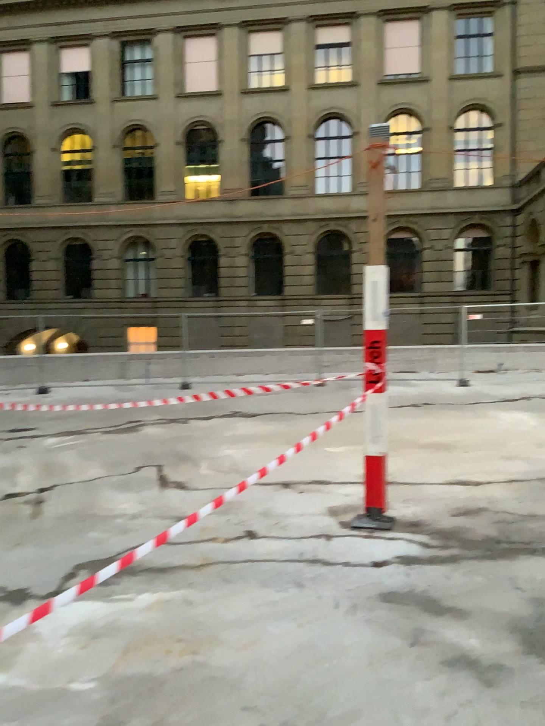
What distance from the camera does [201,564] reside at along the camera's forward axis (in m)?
3.97

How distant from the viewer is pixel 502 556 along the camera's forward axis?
3.94m

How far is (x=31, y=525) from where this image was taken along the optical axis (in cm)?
472

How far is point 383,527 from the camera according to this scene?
4.52m

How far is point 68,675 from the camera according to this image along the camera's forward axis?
2.75m

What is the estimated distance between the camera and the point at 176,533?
15.0 feet

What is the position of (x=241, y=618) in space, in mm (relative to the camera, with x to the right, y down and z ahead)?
(-160, 1403, 3213)

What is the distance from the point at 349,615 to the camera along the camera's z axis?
3.18m

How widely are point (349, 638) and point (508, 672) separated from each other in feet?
2.38

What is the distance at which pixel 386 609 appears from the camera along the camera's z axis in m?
3.23

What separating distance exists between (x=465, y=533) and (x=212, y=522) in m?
1.91

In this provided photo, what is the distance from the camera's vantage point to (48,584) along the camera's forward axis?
374 cm

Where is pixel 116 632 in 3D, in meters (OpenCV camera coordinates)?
(-0.80, 1.44, 3.13)

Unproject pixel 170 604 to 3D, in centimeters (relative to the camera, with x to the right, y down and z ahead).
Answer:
(-57, 141, 342)
